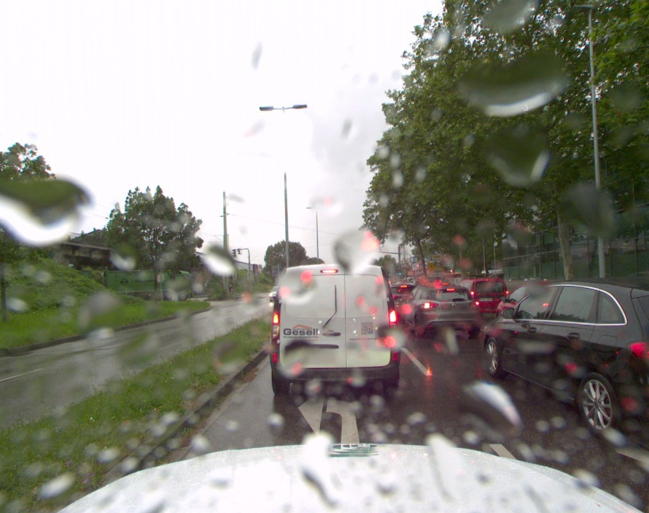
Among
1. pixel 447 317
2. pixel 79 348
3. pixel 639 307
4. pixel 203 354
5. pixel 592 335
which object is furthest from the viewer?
pixel 79 348

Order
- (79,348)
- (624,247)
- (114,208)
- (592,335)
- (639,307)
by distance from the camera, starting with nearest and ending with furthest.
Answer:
(639,307), (592,335), (79,348), (114,208), (624,247)

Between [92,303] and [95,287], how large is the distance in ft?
21.7

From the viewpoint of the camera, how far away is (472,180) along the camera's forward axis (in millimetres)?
17394

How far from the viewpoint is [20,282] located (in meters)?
27.1

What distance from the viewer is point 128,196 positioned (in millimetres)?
32581

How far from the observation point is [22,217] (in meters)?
17.2

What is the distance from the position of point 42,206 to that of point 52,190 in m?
2.03

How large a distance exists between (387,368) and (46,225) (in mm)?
17480

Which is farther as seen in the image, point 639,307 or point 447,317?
point 447,317

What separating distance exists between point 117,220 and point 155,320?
1267 cm

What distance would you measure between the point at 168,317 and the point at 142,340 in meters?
10.8

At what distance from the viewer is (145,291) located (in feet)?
169

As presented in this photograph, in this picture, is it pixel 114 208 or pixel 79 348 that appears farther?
pixel 114 208

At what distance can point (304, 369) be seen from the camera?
18.1ft

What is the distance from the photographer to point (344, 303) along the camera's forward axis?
18.2 feet

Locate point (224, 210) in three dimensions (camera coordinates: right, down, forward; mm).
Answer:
(-12138, -5425, 53756)

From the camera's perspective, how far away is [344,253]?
5.63 m

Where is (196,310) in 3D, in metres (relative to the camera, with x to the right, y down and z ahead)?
(-8.56, 3.66, 29.41)

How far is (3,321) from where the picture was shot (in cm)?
1835

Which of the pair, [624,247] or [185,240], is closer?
[185,240]

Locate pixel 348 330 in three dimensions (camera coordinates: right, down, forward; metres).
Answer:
(0.32, 0.94, 5.54)

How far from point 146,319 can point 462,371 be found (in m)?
17.0
